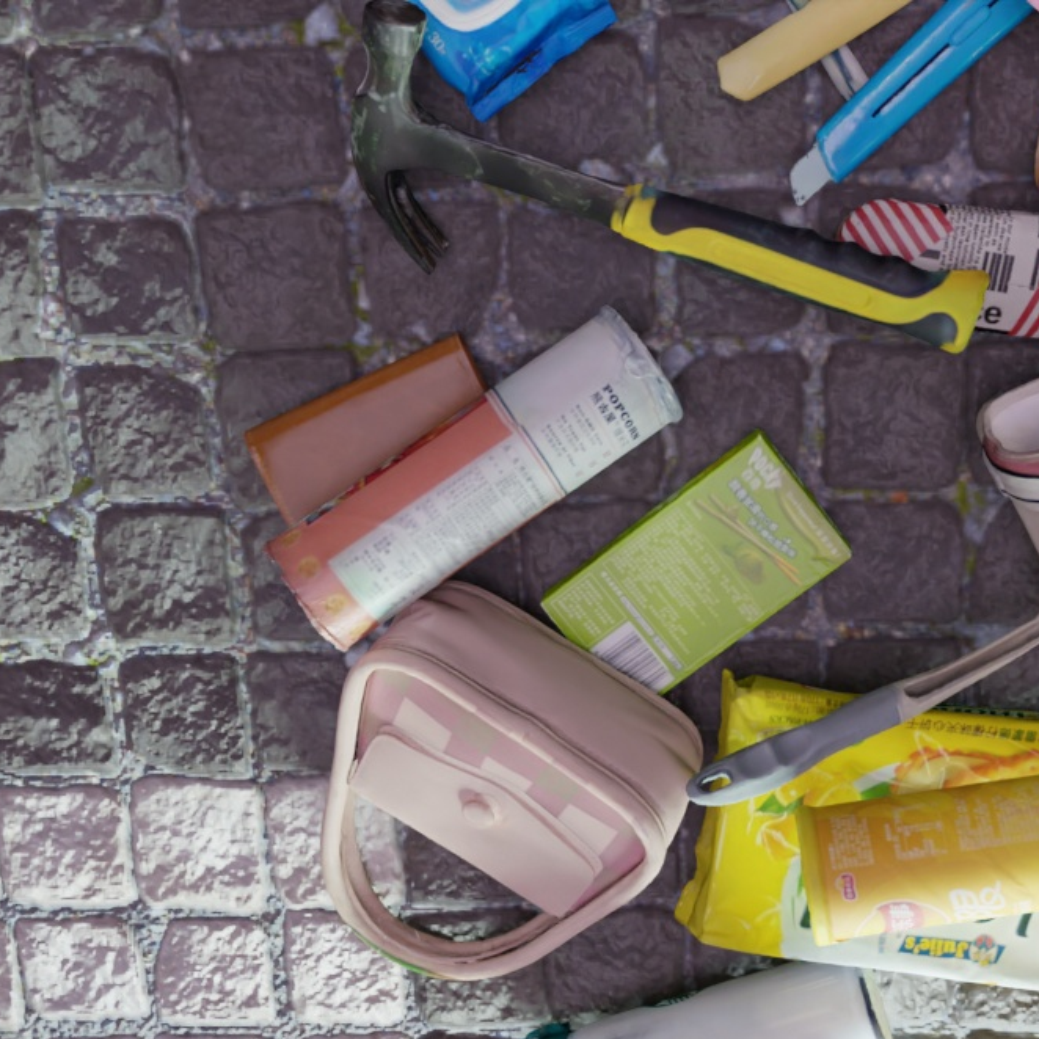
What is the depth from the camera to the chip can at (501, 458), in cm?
74.1
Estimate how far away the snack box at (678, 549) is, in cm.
79.8
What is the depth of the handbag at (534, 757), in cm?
81.0
